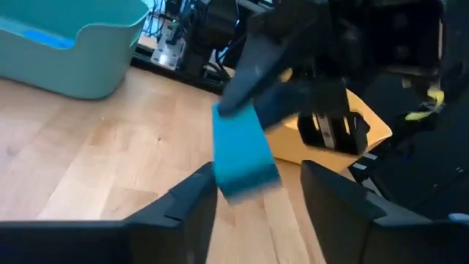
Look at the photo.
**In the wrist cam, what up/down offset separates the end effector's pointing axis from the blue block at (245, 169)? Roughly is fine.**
Up by 0.01 m.

